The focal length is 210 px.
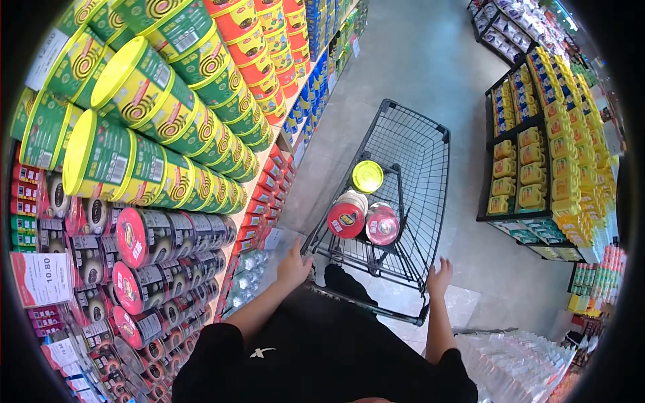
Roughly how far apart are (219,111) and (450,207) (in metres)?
1.751

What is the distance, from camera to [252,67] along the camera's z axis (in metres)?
0.479

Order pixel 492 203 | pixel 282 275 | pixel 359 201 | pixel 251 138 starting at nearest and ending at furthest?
1. pixel 282 275
2. pixel 251 138
3. pixel 359 201
4. pixel 492 203

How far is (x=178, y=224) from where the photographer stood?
0.438m

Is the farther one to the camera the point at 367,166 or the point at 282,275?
the point at 367,166

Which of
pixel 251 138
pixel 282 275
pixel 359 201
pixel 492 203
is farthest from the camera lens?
pixel 492 203

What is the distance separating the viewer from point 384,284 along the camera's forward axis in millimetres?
1385

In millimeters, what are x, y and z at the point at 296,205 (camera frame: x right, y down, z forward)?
(-150, 22, 1529)

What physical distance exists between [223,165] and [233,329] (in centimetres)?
45.3

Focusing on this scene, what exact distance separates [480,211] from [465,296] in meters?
0.736

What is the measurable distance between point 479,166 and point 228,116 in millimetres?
1931

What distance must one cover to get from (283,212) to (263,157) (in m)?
0.740

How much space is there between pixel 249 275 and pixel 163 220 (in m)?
0.755

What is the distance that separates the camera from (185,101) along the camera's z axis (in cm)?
30.3

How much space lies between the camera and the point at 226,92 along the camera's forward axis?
1.368ft

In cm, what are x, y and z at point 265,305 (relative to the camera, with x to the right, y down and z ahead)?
(-12.1, 24.3, 42.9)

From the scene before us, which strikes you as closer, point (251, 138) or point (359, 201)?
point (251, 138)

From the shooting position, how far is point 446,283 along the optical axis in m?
0.484

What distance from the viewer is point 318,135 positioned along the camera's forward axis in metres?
1.527

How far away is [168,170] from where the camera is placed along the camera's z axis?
0.342m

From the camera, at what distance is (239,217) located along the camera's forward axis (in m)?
0.797

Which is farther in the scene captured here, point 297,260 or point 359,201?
point 359,201

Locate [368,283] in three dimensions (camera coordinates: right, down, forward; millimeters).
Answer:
(377, 595, 1396)
